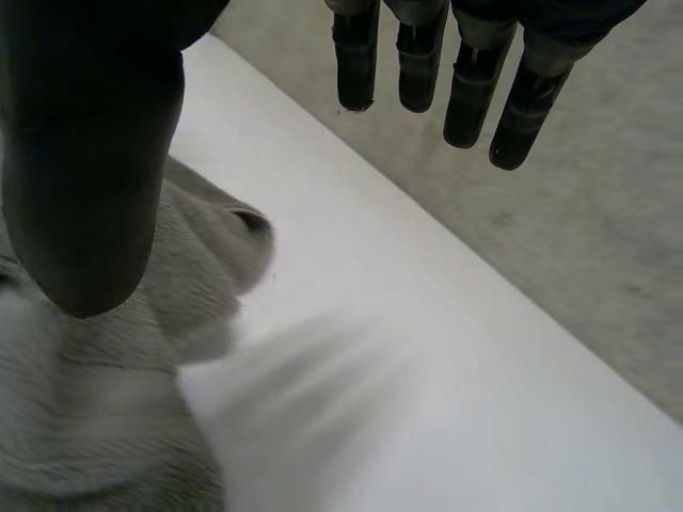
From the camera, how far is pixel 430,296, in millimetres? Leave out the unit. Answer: 517
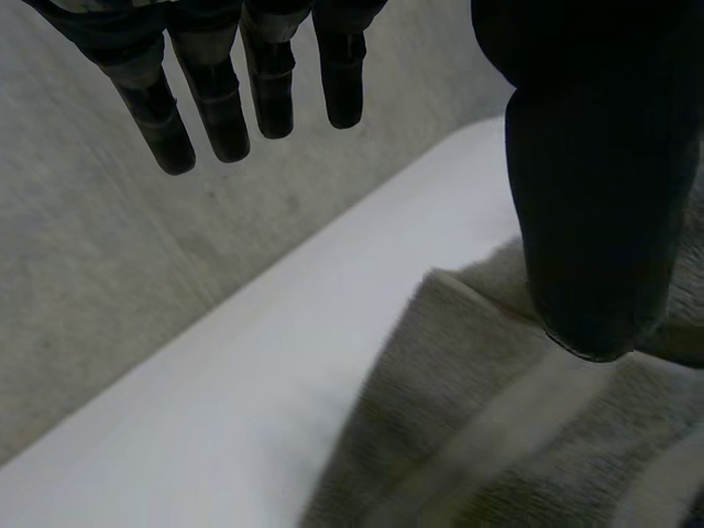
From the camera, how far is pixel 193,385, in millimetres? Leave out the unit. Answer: 500
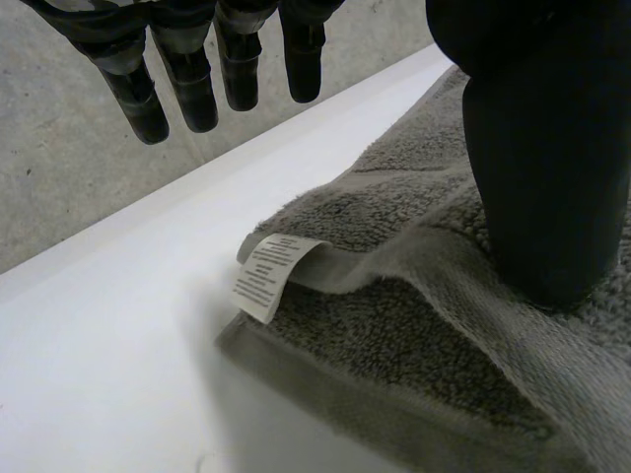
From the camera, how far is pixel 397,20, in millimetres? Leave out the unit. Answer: 733
